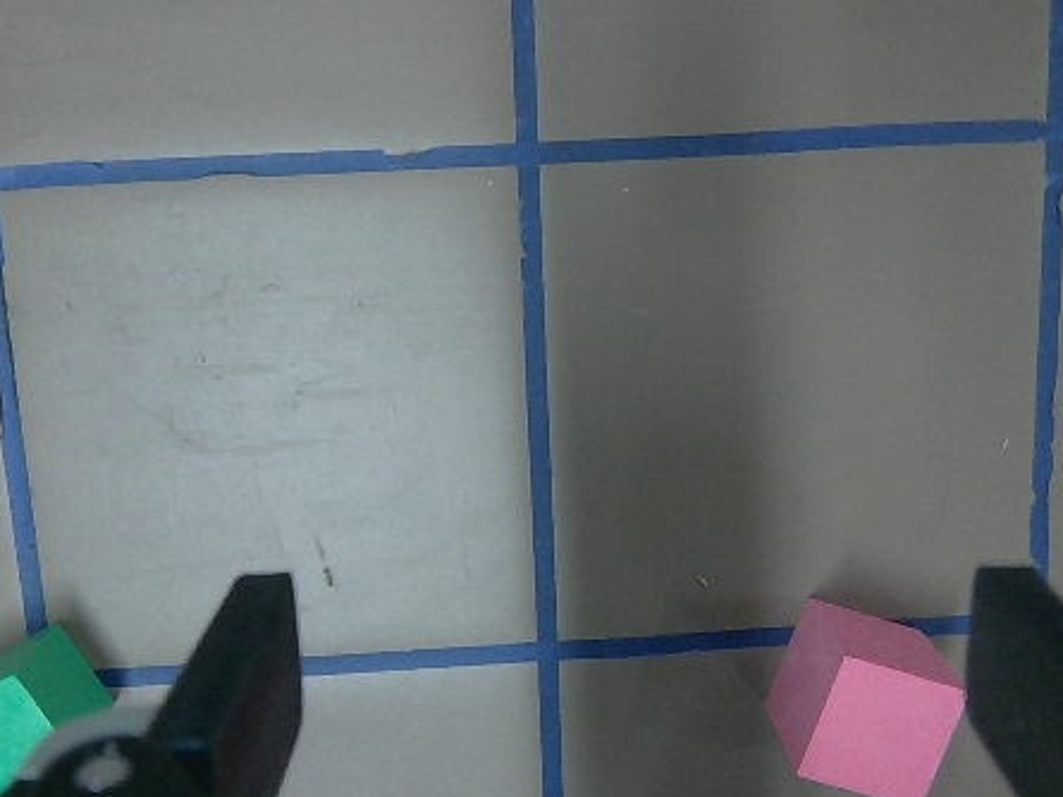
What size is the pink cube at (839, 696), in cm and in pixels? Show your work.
Actual size ≈ 8.2 cm
Edges: (776, 675), (951, 734)
Size in pixels = √((951 - 776)² + (734 - 675)²) = 185 px
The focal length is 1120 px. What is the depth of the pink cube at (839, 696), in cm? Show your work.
Distance = focal length × actual size / size in pixels = 1120 × 8.2 / 185 = 49.6 cm
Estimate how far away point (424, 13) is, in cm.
48.6
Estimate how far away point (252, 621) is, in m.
0.128
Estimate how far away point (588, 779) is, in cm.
55.5
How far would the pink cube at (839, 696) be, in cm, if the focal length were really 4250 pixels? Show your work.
Distance = focal length × actual size / size in pixels = 4250 × 8.2 / 185 = 188.4 cm
